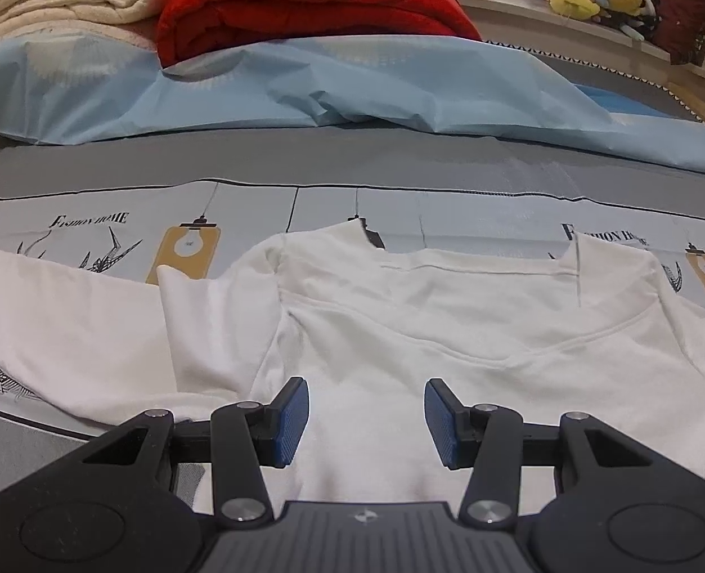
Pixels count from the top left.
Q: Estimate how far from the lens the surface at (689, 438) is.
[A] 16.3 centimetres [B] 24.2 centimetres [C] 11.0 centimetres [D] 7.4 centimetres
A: B
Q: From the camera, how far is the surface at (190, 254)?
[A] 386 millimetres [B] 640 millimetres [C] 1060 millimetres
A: A
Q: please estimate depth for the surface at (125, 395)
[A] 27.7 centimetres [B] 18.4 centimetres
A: A
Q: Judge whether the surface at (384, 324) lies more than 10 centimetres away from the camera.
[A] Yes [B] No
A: A
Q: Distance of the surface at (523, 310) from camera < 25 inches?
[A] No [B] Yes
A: B
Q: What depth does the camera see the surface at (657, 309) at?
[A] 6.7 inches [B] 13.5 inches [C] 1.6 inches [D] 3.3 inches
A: B
